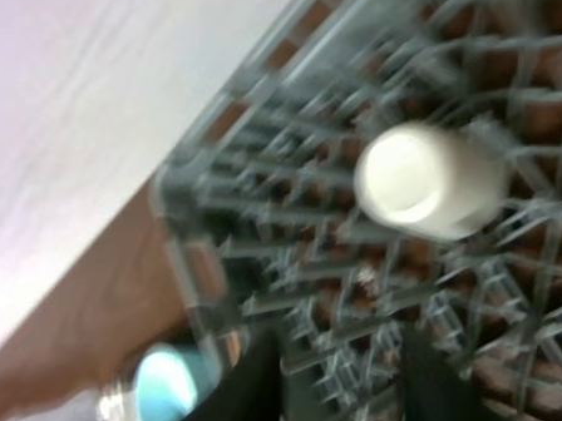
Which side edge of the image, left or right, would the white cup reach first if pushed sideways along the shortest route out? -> Right.
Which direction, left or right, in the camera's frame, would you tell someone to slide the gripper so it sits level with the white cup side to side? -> Right.
